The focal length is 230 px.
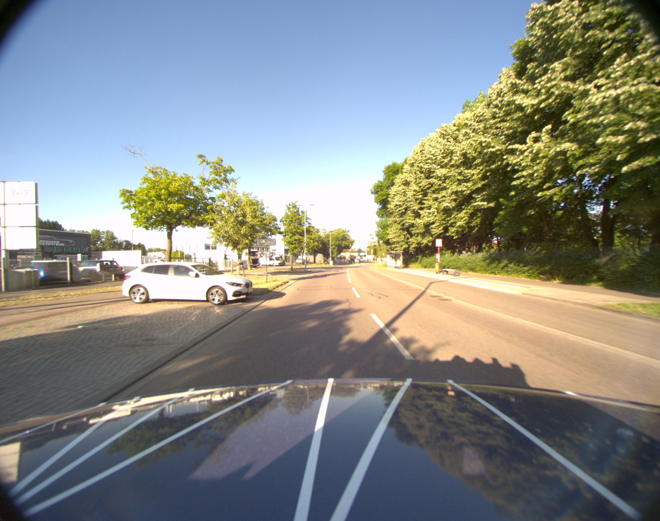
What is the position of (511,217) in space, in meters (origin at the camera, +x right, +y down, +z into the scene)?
(11.09, -2.81, 14.26)

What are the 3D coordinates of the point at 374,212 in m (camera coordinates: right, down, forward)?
(8.76, -10.23, 46.90)

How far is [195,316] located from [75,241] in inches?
2846

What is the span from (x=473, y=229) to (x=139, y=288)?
89.4 ft

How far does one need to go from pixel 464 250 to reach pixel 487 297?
2203 centimetres

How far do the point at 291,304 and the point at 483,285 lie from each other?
977cm

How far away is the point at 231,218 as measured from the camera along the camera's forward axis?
12.6 meters

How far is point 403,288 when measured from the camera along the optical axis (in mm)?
13309

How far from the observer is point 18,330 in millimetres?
5455

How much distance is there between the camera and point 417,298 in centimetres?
1009

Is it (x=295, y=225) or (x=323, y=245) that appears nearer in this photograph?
(x=295, y=225)

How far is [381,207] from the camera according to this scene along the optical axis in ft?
142

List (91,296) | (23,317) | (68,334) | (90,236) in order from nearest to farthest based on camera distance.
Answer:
1. (68,334)
2. (23,317)
3. (91,296)
4. (90,236)

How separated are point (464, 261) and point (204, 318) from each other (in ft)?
73.2

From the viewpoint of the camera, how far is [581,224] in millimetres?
14272

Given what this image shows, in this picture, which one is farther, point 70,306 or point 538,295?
point 538,295

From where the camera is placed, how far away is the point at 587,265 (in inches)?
457

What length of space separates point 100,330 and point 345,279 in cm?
1414

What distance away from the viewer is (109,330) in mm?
5462

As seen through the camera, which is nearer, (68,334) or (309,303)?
(68,334)

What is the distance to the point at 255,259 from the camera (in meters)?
43.2

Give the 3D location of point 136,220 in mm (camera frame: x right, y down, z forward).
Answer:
(-12069, -2651, 14391)

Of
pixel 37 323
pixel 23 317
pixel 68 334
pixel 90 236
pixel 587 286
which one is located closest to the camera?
pixel 68 334
